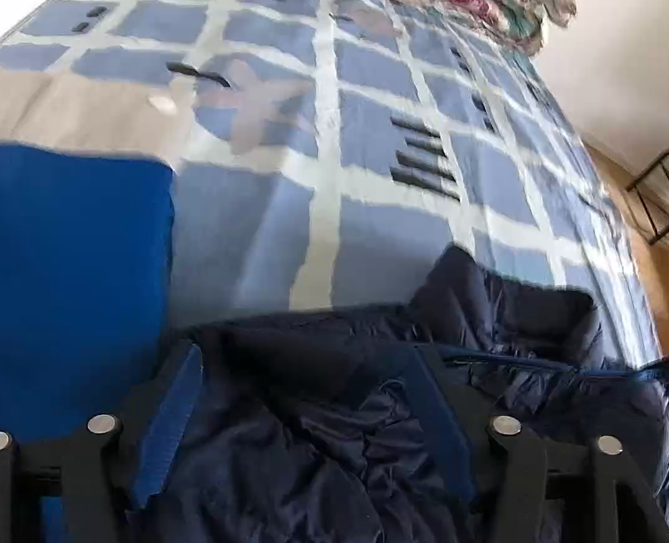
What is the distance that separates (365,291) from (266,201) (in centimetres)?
9.9

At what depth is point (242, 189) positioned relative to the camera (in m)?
0.280

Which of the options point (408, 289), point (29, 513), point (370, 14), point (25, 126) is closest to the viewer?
point (29, 513)

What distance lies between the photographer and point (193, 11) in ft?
1.293

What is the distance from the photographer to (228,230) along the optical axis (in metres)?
0.259

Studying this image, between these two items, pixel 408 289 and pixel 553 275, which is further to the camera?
pixel 553 275

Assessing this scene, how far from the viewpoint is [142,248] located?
122mm

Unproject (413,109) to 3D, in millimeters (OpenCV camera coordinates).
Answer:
(98, -193, 427)

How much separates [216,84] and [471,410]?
35.8 centimetres

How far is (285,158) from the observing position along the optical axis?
1.015ft

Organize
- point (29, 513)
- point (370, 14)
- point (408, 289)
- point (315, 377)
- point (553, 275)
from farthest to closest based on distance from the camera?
1. point (370, 14)
2. point (553, 275)
3. point (408, 289)
4. point (315, 377)
5. point (29, 513)

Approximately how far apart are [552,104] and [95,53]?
82.9 centimetres

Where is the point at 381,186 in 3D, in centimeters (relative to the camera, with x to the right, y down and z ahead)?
(4.2, -7.5, 33.5)

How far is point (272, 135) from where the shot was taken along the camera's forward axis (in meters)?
0.319

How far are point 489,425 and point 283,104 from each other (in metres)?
0.343

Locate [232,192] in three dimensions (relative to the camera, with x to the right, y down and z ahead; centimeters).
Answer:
(-7.6, -5.9, 27.5)

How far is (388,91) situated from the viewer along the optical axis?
1.407 ft

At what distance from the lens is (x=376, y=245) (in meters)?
0.300

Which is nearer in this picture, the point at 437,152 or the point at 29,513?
the point at 29,513

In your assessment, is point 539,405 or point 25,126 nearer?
point 25,126

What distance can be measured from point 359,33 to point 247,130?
316 mm

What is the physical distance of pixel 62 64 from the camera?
11.11 inches

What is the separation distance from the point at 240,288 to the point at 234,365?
0.187ft
